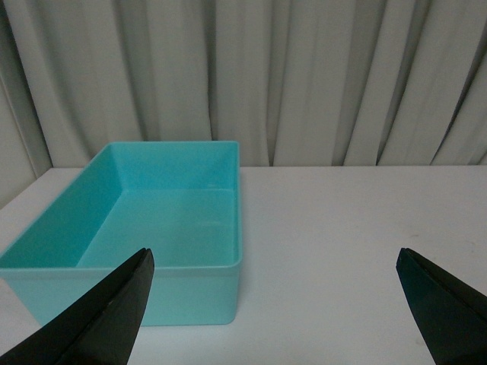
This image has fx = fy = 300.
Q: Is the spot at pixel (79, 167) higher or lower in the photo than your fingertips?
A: Higher
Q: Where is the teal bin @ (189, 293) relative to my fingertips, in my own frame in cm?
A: Left 6.2 centimeters, down 17.4 centimeters and forward 13.2 centimeters
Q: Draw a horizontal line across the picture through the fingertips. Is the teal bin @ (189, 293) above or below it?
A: Below
